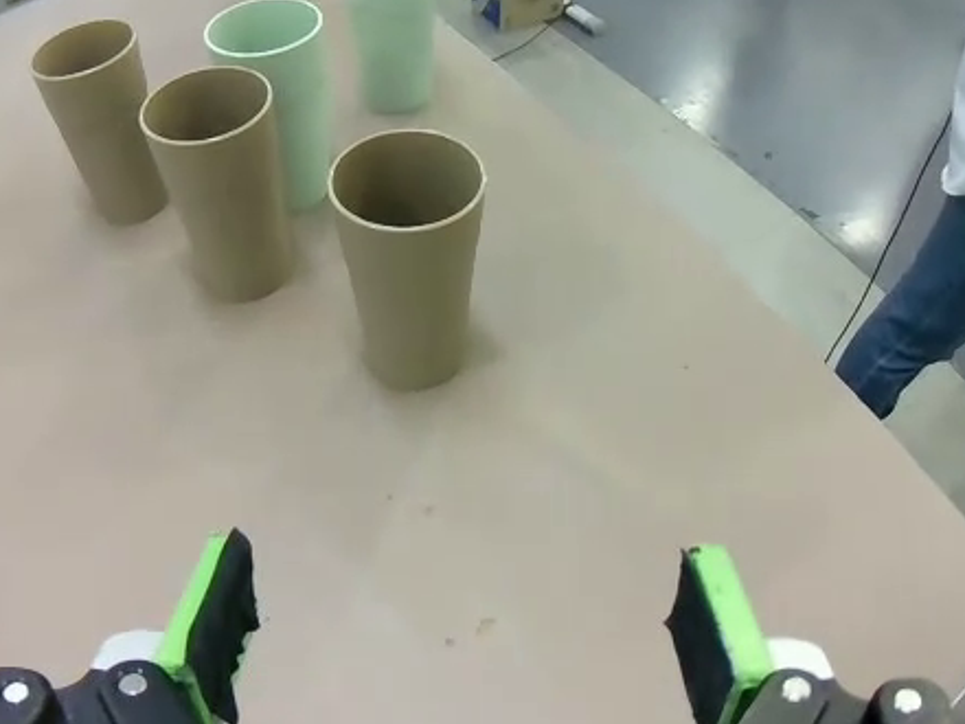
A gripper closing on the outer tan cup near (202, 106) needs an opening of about 3.0 in.
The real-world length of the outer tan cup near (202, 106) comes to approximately 6.8 in.
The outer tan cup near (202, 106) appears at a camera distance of 20.9 in.
